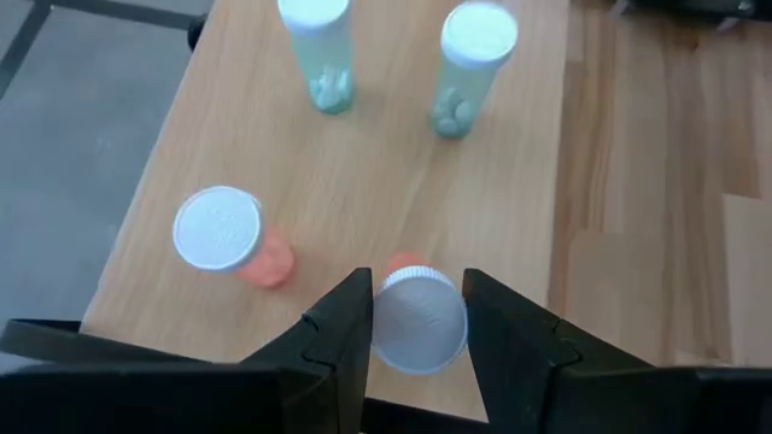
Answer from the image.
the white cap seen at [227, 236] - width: 2.6 cm.
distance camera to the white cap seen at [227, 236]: 11.3 cm.
